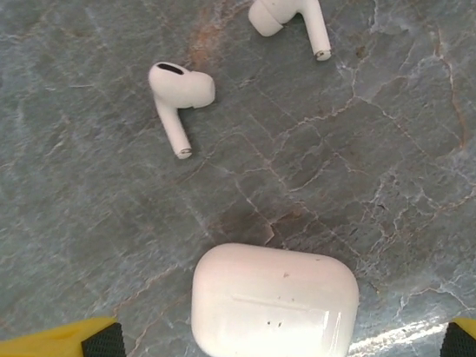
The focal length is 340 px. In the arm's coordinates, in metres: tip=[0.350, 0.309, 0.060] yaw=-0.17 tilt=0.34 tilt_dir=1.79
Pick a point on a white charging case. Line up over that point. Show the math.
White charging case: at (276, 308)
Spot straight below the gripper: (291, 301)
Gap right in the image: about -0.005 m
Gap up in the image: about -0.003 m
Image right, in the arm's axes = (cos(yaw), sin(yaw)) = (cos(-0.17), sin(-0.17)) = (0.986, -0.169)
Image up, in the arm's axes = (-sin(yaw), cos(yaw)) = (0.169, 0.986)
Move = gap right * image right + gap up * image up = -0.005 * (0.986, -0.169) + (-0.003) * (0.169, 0.986) = (-0.005, -0.002) m
New position = tip + move = (0.350, 0.309) + (-0.005, -0.002) = (0.345, 0.307) m
Length of the move = sqrt((-0.005)^2 + (-0.002)^2) = 0.005 m
Lined up before the move (within 0.02 m)? 0.005 < 0.02, so yes
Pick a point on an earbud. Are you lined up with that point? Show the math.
Earbud: at (178, 87)
Spot straight below the gripper: (291, 301)
Gap right in the image: about -0.040 m
Gap up in the image: about 0.071 m
Image right, in the arm's axes = (cos(yaw), sin(yaw)) = (cos(-0.17), sin(-0.17)) = (0.986, -0.169)
Image up, in the arm's axes = (-sin(yaw), cos(yaw)) = (0.169, 0.986)
Move = gap right * image right + gap up * image up = -0.040 * (0.986, -0.169) + 0.071 * (0.169, 0.986) = (-0.027, 0.077) m
New position = tip + move = (0.350, 0.309) + (-0.027, 0.077) = (0.323, 0.386) m
Length of the move = sqrt((-0.027)^2 + 0.077^2) = 0.082 m
Lined up (within 0.02 m)? 0.082 >= 0.02, so no
